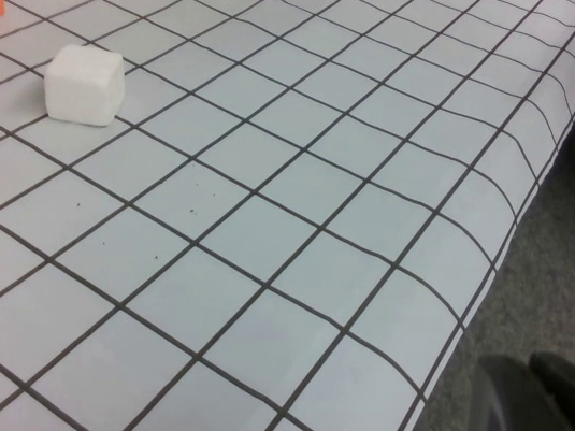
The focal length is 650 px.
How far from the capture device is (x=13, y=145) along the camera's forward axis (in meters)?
0.34

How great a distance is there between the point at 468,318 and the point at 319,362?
8.2 cm

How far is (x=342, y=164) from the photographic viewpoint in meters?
0.37

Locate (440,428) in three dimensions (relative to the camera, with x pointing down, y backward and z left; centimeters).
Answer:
(31.9, -98.1, -22.8)

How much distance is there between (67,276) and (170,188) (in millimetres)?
76

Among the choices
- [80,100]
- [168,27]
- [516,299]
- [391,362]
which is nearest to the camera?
[391,362]

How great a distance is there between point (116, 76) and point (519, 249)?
1126 millimetres

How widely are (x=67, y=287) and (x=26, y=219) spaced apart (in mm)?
49

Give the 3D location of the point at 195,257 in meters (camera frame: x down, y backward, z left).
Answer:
(0.019, -0.299, 0.043)

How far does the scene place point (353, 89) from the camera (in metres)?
0.43

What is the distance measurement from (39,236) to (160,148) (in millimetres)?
89

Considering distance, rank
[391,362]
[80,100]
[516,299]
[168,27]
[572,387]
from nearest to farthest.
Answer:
[572,387]
[391,362]
[80,100]
[168,27]
[516,299]

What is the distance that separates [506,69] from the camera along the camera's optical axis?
1.592 ft

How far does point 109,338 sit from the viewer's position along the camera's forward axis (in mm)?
258

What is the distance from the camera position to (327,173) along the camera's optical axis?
0.36 meters

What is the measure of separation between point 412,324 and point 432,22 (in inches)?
12.67

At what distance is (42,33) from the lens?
43.5 cm

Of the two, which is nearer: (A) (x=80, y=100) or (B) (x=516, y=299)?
(A) (x=80, y=100)

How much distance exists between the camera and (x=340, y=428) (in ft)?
0.80

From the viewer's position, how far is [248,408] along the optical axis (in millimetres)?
243

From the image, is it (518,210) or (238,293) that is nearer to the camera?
(238,293)

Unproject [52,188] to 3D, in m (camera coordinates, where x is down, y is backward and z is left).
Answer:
(-0.013, -0.322, 0.116)

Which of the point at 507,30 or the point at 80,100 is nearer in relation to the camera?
the point at 80,100
